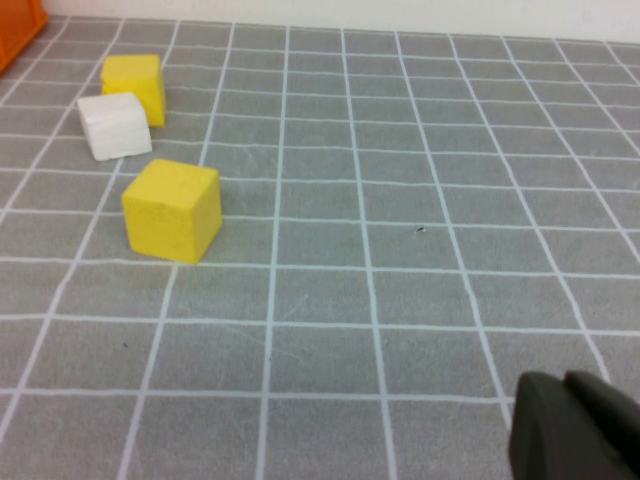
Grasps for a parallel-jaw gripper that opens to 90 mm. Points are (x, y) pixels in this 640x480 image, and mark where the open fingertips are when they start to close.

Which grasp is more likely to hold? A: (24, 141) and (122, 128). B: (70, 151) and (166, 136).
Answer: B

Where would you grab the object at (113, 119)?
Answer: [[48, 128], [184, 143]]

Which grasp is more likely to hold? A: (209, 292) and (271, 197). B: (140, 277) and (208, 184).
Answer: B

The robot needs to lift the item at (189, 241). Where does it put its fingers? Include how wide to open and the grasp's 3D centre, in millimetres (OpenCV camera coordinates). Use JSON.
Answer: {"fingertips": [[88, 236], [253, 203]], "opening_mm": 86, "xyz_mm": [-75, -18, 318]}

